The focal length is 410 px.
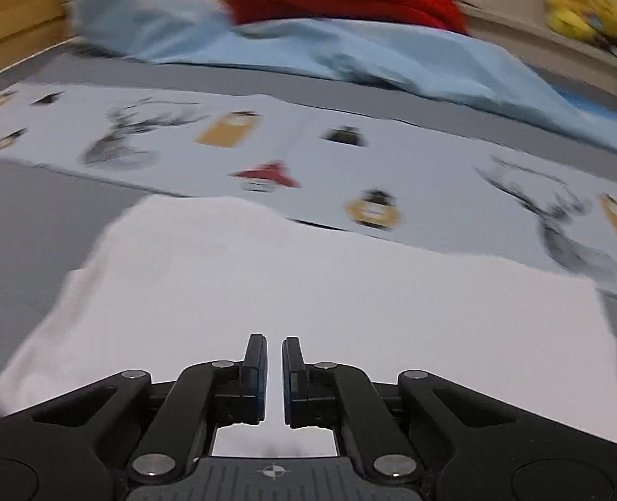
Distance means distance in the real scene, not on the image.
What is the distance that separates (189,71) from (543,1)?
1805mm

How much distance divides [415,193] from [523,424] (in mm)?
434

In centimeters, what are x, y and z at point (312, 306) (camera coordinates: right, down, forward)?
(0.4, 4.4, 32.4)

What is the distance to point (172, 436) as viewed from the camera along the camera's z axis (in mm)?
64

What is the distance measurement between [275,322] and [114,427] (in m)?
0.246

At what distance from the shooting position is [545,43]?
1077 mm

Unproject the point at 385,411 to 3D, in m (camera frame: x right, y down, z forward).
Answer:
(0.016, 0.032, 0.076)

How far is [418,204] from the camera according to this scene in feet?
1.505

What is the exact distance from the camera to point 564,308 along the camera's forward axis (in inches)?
13.17

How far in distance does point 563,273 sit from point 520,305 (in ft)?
0.329

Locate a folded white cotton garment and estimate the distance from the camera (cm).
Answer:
(334,300), 33.0 cm

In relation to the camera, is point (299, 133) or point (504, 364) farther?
point (299, 133)

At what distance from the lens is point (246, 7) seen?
83.5cm

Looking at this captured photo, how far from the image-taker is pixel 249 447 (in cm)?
22.1

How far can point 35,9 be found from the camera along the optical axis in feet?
2.807

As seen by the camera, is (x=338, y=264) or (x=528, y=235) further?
(x=528, y=235)

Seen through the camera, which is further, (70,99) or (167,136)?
(70,99)

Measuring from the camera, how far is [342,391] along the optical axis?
0.086 m
